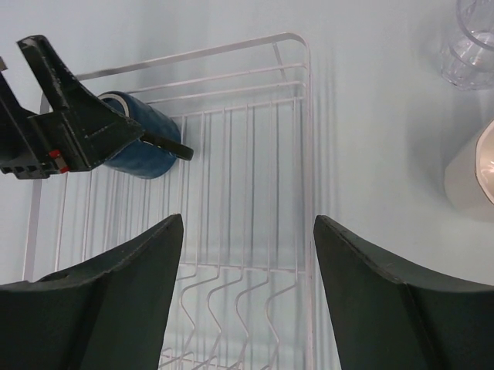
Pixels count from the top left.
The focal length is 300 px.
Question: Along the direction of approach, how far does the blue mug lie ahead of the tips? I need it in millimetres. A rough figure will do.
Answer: 162mm.

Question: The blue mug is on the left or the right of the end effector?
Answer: Left.

